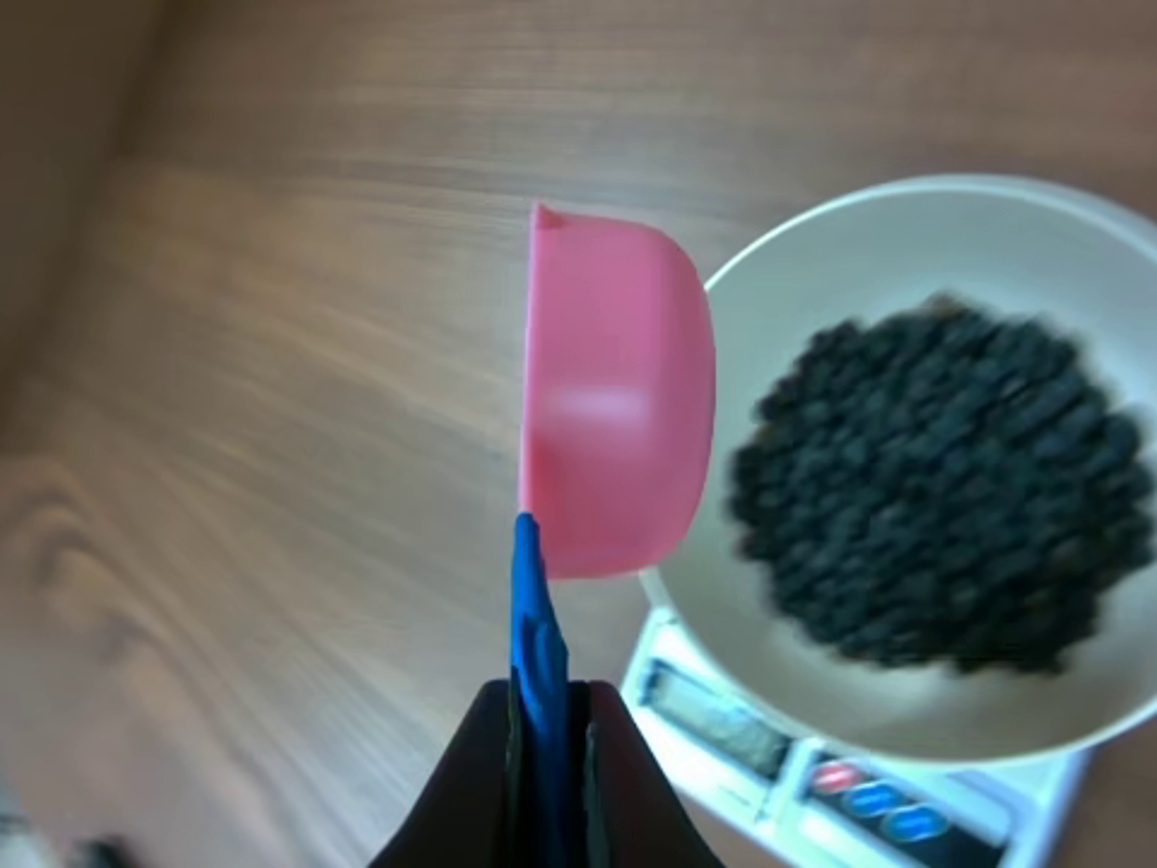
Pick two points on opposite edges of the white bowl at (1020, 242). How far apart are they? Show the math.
Actual span ≈ 16.0 cm
Edges: (941, 764), (1041, 181)
Span in pixels = √((1041 - 941)² + (764 - 181)²) = 592 px
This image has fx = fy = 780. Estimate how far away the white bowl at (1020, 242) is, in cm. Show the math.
Distance from the camera = focal length · actual span / span in pixels = 780 · 16.0 / 592 = 21.1 cm
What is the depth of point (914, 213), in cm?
24.3
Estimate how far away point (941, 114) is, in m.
0.338
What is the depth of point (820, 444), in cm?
27.7
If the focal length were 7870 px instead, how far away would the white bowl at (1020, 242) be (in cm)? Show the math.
Distance from the camera = focal length · actual span / span in pixels = 7870 · 16.0 / 592 = 212.7 cm
